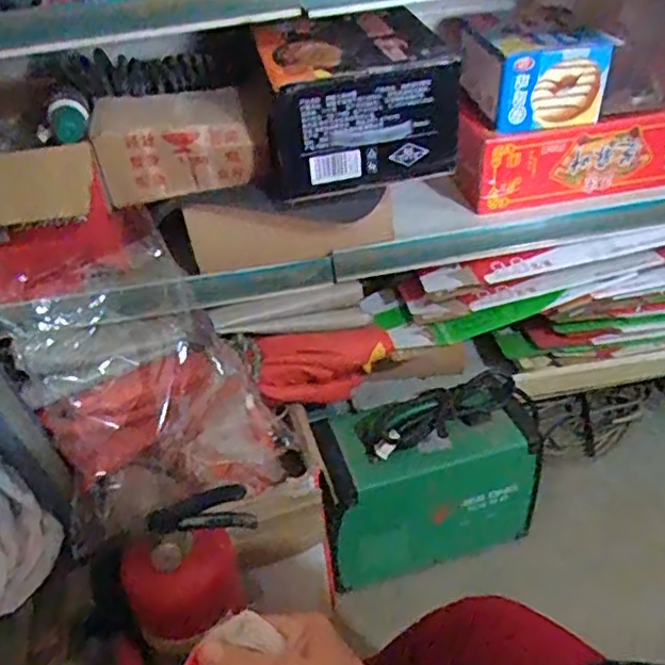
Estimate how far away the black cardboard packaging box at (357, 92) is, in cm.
84.1
